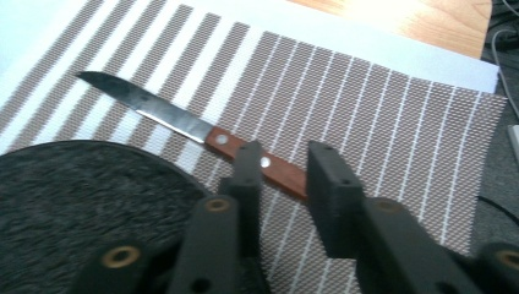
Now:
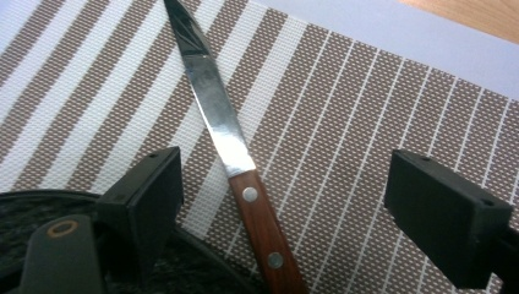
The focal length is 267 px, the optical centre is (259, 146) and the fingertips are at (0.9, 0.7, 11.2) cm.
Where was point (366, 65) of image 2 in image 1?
[307, 57]
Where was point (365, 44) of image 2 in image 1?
[306, 43]
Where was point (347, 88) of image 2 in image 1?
[293, 74]
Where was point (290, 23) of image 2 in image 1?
[251, 31]
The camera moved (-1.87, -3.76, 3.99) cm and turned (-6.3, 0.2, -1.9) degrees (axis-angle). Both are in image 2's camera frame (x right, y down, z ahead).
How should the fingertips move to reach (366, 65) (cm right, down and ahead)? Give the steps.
In image 1: (307, 57)
Lens distortion: small
With the camera's turn undone = (307, 57) rotated by (6.3, -0.2, 1.9) degrees = (312, 25)
Disparity in x = 312 − 366 = -54 px
Pixels from centre = 312 − 259 = 53 px
Depth = (focal length × move right − pixels from centre × move ahead) ÷ disparity = (267 × (-1.87) − 53 × 3.99) ÷ (-54) = (-499.29 − 211.47) ÷ (-54) = -710.76 ÷ (-54) = 13.2 cm
Right of the camera = (x − centre x) × depth ÷ focal length = (366 − 259) × 13.2 ÷ 267 = 5.3 cm
Down from the camera = (y − centre y) × depth ÷ focal length = (65 − 146) × 13.2 ÷ 267 = -4.0 cm
From the fingertips = (right, down, depth) − fingertips = (5.3, -4.0, 13.2) − (0.9, 0.7, 11.2) = (4.4, -4.7, 2.0) cm
Would the fingertips close on that exact spot? no
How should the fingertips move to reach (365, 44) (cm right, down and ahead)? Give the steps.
In image 1: (306, 43)
Lens distortion: small
With the camera's turn undone = (306, 43) rotated by (6.3, -0.2, 1.9) degrees = (311, 9)
Disparity in x = 311 − 365 = -54 px
Pixels from centre = 311 − 259 = 52 px
Depth = (focal length × move right − pixels from centre × move ahead) ÷ disparity = (267 × (-1.87) − 52 × 3.99) ÷ (-54) = (-499.29 − 207.48) ÷ (-54) = -706.77 ÷ (-54) = 13.1 cm
Right of the camera = (x − centre x) × depth ÷ focal length = (365 − 259) × 13.1 ÷ 267 = 5.2 cm
Down from the camera = (y − centre y) × depth ÷ focal length = (44 − 146) × 13.1 ÷ 267 = -5.0 cm
From the fingertips = (right, down, depth) − fingertips = (5.2, -5.0, 13.1) − (0.9, 0.7, 11.2) = (4.3, -5.7, 1.9) cm
Would the fingertips close on that exact spot? no
